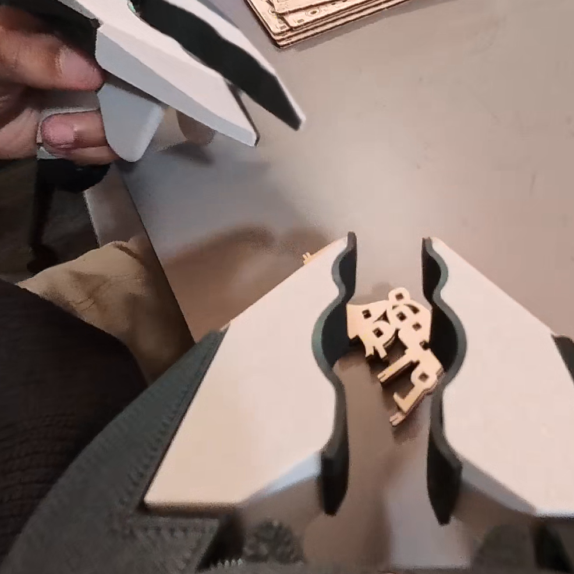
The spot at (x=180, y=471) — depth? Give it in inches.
3in
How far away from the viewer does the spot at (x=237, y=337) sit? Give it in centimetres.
10cm
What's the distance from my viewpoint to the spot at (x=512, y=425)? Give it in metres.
0.07m
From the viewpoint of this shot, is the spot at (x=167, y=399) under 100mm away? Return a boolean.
true
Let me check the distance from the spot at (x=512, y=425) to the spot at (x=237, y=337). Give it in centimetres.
5cm
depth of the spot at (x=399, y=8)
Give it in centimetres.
33cm
